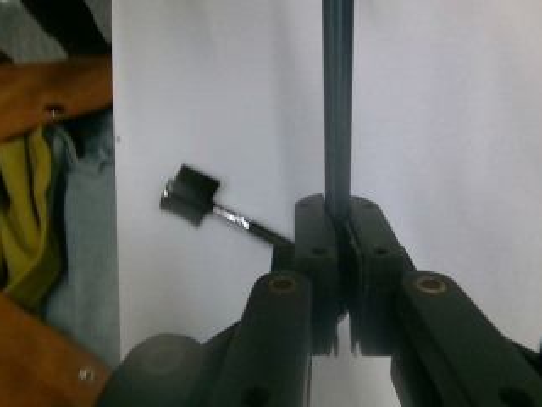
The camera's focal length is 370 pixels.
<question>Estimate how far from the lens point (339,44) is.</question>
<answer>It's about 3.0 inches away.</answer>
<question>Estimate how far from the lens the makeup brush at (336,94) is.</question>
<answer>It's about 3.2 inches away.</answer>
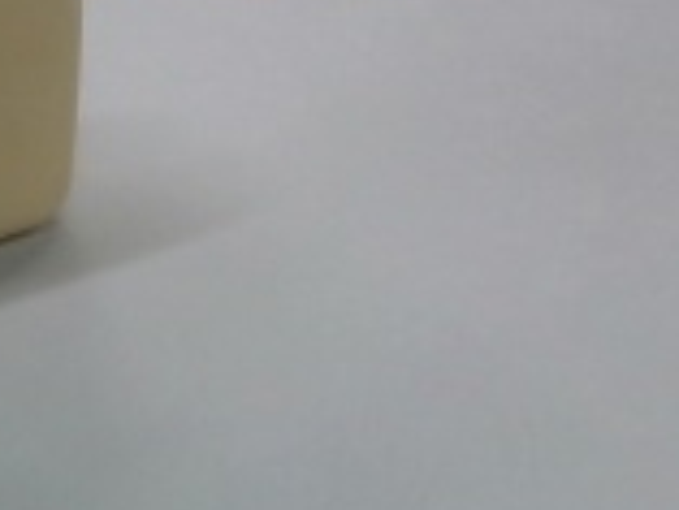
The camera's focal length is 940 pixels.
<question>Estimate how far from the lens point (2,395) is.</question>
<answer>It's about 9.4 inches away.</answer>
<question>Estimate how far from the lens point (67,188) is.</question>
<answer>It's about 11.6 inches away.</answer>
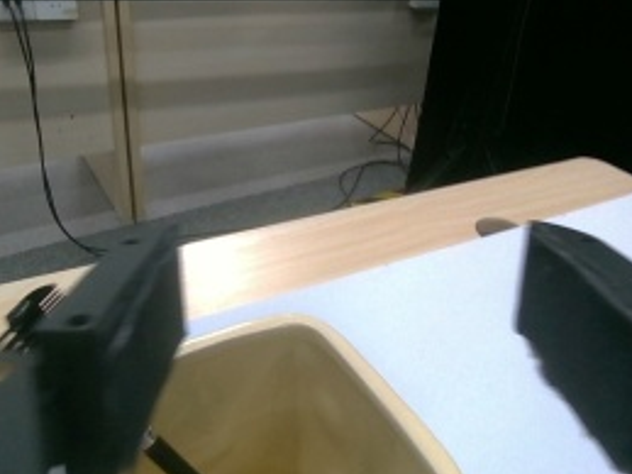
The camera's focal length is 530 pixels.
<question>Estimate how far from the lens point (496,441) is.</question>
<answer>It's about 10.8 inches away.</answer>
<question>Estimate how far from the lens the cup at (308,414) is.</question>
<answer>It's about 7.4 inches away.</answer>
